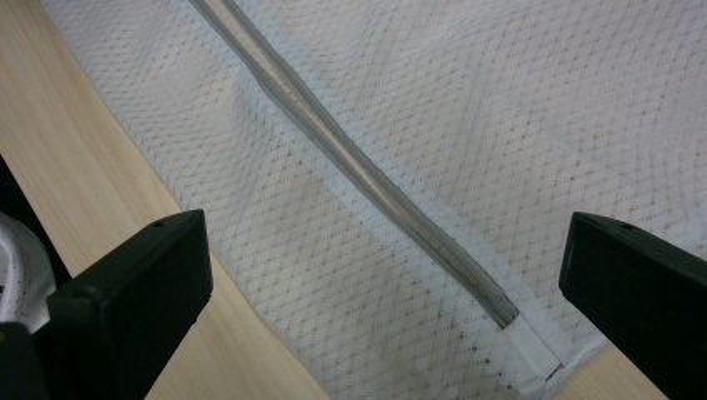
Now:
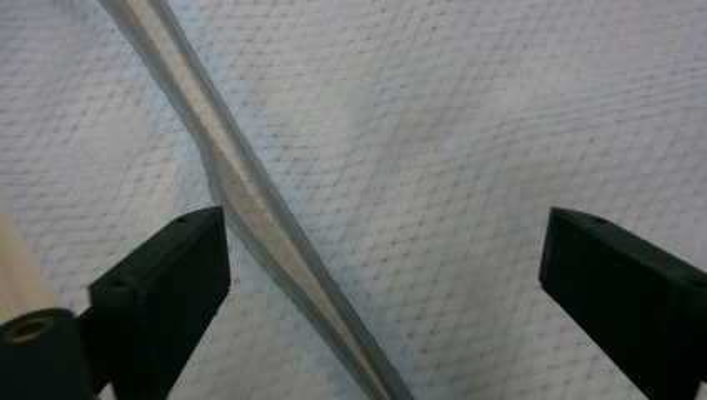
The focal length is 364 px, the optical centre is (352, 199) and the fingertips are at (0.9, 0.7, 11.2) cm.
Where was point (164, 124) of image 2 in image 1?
[222, 55]
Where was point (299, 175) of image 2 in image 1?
[319, 72]
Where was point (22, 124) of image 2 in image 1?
[126, 69]
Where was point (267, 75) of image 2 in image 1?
[291, 15]
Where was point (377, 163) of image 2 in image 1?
[374, 56]
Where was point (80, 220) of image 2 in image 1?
[169, 123]
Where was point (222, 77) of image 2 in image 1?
[259, 19]
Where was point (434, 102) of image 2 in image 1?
[410, 11]
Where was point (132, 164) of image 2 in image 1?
[202, 84]
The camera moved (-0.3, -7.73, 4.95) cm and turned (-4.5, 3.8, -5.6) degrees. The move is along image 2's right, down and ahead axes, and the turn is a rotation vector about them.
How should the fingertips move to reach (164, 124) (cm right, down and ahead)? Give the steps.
In image 1: (222, 55)
Lens distortion: small
Corrected for the turn = (222, 55) rotated by (4.5, -3.8, 5.6) degrees = (206, 2)
Disparity in y = 2 − 124 = -122 px
Pixels from centre = 2 − 199 = -197 px
Depth = (focal length × move down − pixels from centre × move ahead) ÷ disparity = (364 × (-7.73) − (-197) × 4.95) ÷ (-122) = (-2813.72 − (-975.15)) ÷ (-122) = -1838.57 ÷ (-122) = 15.1 cm
Right of the camera = (x − centre x) × depth ÷ focal length = (164 − 352) × 15.1 ÷ 364 = -7.8 cm
Down from the camera = (y − centre y) × depth ÷ focal length = (124 − 199) × 15.1 ÷ 364 = -3.1 cm
From the fingertips = (right, down, depth) − fingertips = (-7.8, -3.1, 15.1) − (0.9, 0.7, 11.2) = (-8.7, -3.8, 3.9) cm
Between the fingers? no
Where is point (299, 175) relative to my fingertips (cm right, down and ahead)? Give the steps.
In image 1: (319, 72)
Lens distortion: small
Corrected for the turn = (319, 72) rotated by (4.5, -3.8, 5.6) degrees = (308, 34)
Disparity in y = 34 − 175 = -141 px
Pixels from centre = 34 − 199 = -165 px
Depth = (focal length × move down − pixels from centre × move ahead) ÷ disparity = (364 × (-7.73) − (-165) × 4.95) ÷ (-141) = (-2813.72 − (-816.75)) ÷ (-141) = -1996.97 ÷ (-141) = 14.2 cm
Right of the camera = (x − centre x) × depth ÷ focal length = (299 − 352) × 14.2 ÷ 364 = -2.1 cm
Down from the camera = (y − centre y) × depth ÷ focal length = (175 − 199) × 14.2 ÷ 364 = -0.9 cm
From the fingertips = (right, down, depth) − fingertips = (-2.1, -0.9, 14.2) − (0.9, 0.7, 11.2) = (-3.0, -1.6, 3.0) cm
Between the fingers? no
